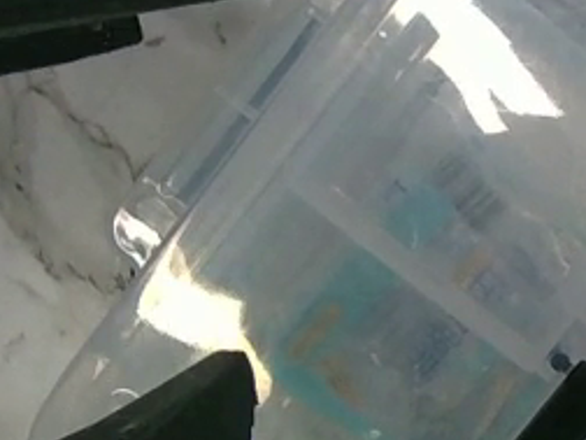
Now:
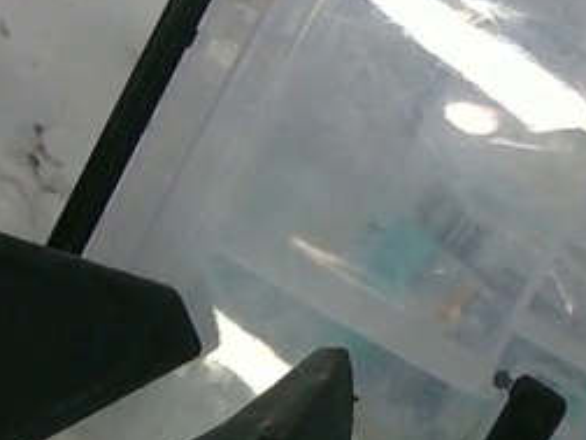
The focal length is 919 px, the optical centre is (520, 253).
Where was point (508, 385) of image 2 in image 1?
[566, 368]
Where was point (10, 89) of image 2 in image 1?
out of view
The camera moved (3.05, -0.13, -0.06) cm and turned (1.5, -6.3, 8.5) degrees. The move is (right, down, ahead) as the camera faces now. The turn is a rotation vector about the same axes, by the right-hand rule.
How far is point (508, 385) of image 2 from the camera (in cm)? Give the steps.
In image 1: (566, 368)
Lens distortion: small
With the camera's turn undone = (566, 368) rotated by (-1.5, 6.3, -8.5) degrees = (687, 378)
Parallax in x = 687 − 508 = 179 px
Pixels from centre = 687 − 520 = 167 px
Depth = (focal length × move right − pixels from centre × move ahead) ÷ parallax = (919 × 3.05 − 167 × (-0.06)) ÷ 179 = (2802.95 − (-10.02)) ÷ 179 = 2812.97 ÷ 179 = 15.7 cm
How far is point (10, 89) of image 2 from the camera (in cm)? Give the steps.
In image 1: out of view, so can't triangulate
Depth by eye ≈ 28.8 cm
